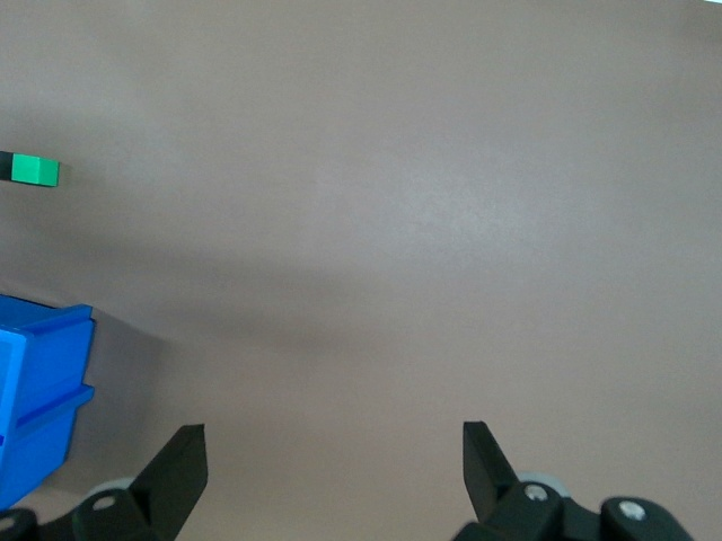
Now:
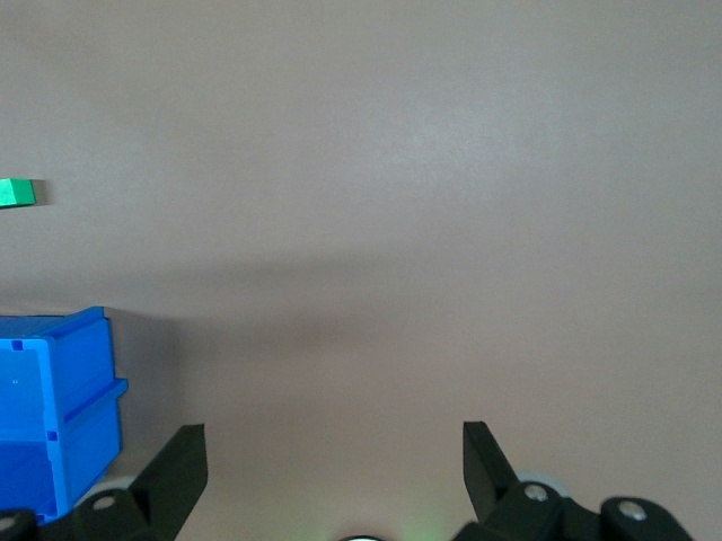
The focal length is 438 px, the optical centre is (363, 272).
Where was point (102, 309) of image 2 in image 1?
[91, 309]
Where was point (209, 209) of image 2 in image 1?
[230, 237]
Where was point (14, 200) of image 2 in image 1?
[36, 179]
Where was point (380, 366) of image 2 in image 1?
[361, 440]
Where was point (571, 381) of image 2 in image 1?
hidden
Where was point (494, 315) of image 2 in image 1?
[490, 415]
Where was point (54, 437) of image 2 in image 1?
[1, 442]
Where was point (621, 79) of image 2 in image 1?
[665, 217]
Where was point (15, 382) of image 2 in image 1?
out of view
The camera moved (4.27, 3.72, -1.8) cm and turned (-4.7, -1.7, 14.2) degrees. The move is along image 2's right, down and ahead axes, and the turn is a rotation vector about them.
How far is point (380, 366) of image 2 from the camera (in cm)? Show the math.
Match in image 1: (361, 440)
Lens distortion: small
Corrected for the turn = (361, 440) rotated by (4.7, 1.7, -14.2) degrees = (410, 394)
Disparity in x = 410 - 380 = 30 px
Pixels from centre = 410 - 363 = 47 px
Depth = (focal length · move right - pixels from centre · move ahead) / disparity = (438 · 4.27 - 47 · (-1.8)) / 30 = (1870.26 - (-84.6)) / 30 = 1954.86 / 30 = 65.2 cm
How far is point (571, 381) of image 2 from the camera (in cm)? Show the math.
Match in image 1: hidden, so can't triangulate
Depth by eye ≈ 64.1 cm
